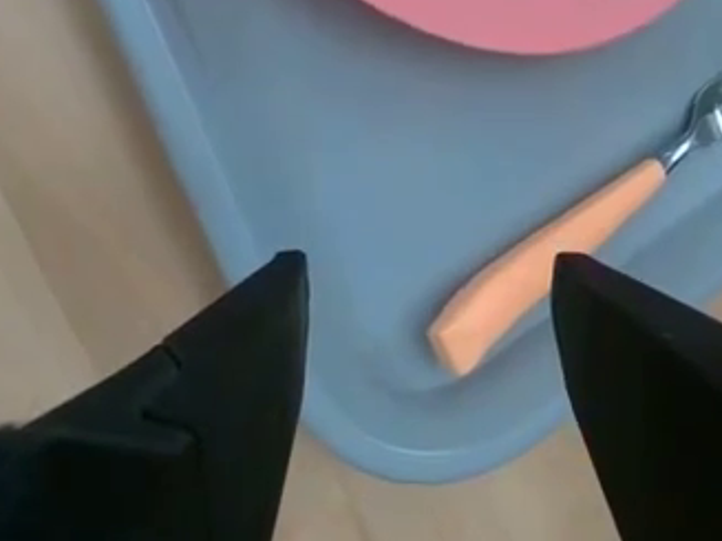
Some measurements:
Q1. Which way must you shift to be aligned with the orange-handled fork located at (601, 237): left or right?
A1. With respect to the fingers, the orange-handled fork located at (601, 237) is located on the right.

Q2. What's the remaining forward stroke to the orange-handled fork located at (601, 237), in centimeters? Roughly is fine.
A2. In the pointing direction, the distance still to close between the jaws and the orange-handled fork located at (601, 237) is 13 cm.

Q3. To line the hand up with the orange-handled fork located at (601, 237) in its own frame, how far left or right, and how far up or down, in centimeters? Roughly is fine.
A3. Aligning the claw with the orange-handled fork located at (601, 237) in gripper coordinates takes 7 cm to the right and 5 cm down.

